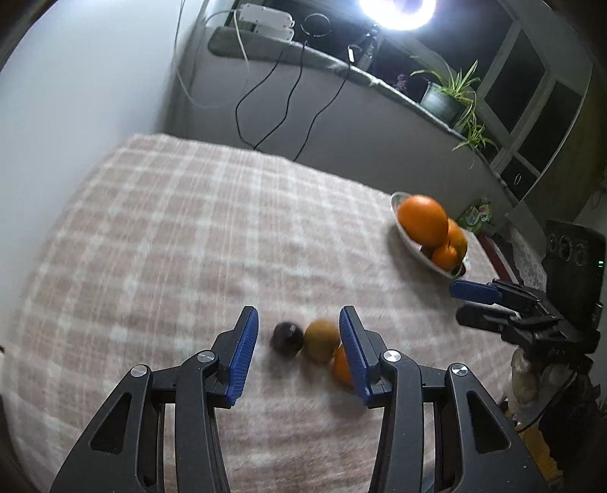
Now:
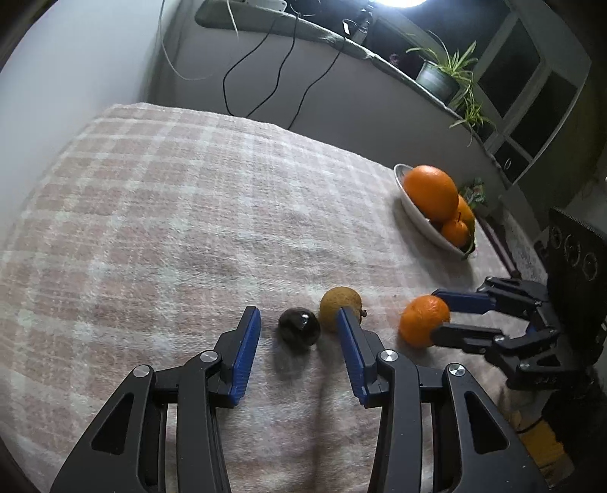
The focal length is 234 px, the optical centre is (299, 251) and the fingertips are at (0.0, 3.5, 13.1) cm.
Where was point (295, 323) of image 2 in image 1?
[287, 333]
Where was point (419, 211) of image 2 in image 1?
[410, 238]
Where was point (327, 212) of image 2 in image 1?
[324, 243]
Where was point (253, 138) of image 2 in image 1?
[261, 173]
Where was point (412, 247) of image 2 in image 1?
[403, 272]
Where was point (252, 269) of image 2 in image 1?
[255, 291]
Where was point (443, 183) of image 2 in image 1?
[432, 212]
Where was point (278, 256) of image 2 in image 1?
[278, 281]
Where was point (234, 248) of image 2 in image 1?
[242, 274]
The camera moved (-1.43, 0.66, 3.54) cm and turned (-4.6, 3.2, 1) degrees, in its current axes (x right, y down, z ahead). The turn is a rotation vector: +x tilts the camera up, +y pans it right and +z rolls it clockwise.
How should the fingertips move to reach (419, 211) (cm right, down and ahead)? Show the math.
Same point in image 1: (410, 238)
Lens distortion: too large to triangulate
Depth ~ 23.9 cm
Right of the camera ~ 13.7 cm
Down from the camera ~ -4.7 cm
From the fingertips = (right, down, depth) - fingertips = (13.7, -4.7, 23.9) - (0.0, 3.5, 13.1) = (13.7, -8.2, 10.8) cm
Would the fingertips close on that exact spot? no
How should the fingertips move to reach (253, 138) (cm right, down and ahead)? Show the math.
Same point in image 1: (261, 173)
Lens distortion: too large to triangulate
Depth ~ 25.0 cm
Right of the camera ~ -5.5 cm
Down from the camera ~ -13.4 cm
From the fingertips = (right, down, depth) - fingertips = (-5.5, -13.4, 25.0) - (0.0, 3.5, 13.1) = (-5.5, -16.9, 11.9) cm
Would the fingertips close on that exact spot? no
